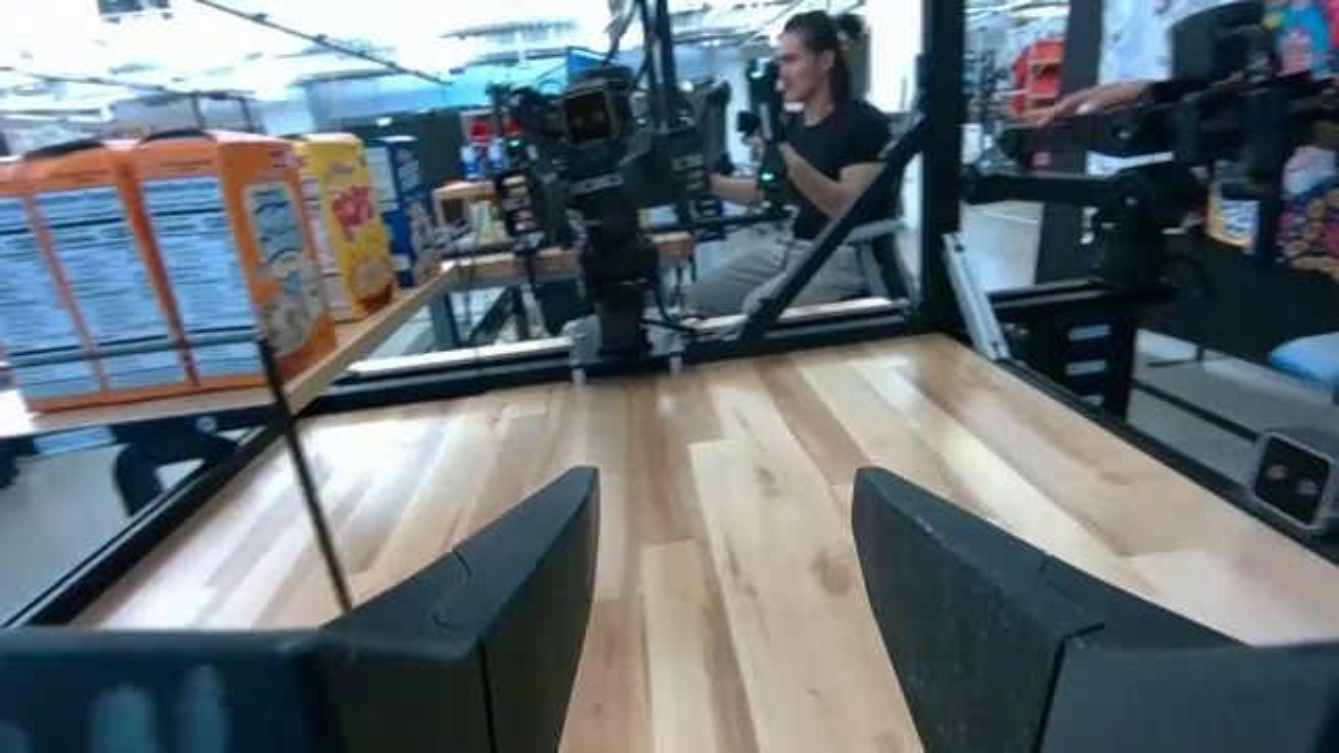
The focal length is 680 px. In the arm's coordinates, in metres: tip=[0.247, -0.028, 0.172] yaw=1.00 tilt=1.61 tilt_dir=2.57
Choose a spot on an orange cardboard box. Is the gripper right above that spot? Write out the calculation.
Orange cardboard box: at (38, 325)
Where the gripper would land: below the picture
Gap right in the picture ≈ -0.322 m
Gap up in the picture ≈ 0.220 m
Picture right, in the arm's axes = (cos(yaw), sin(yaw)) = (cos(1.00), sin(1.00)) = (0.540, 0.841)
Picture up, in the arm's axes = (-sin(yaw), cos(yaw)) = (-0.841, 0.540)
Move = gap right * picture right + gap up * picture up = -0.322 * (0.540, 0.841) + 0.220 * (-0.841, 0.540) = (-0.359, -0.152) m
Target = tip + move = (0.247, -0.028) + (-0.359, -0.152) = (-0.112, -0.180) m
Length of the move = sqrt((-0.359)^2 + (-0.152)^2) = 0.390 m
Lined up (within 0.02 m)? 0.390 >= 0.02, so no
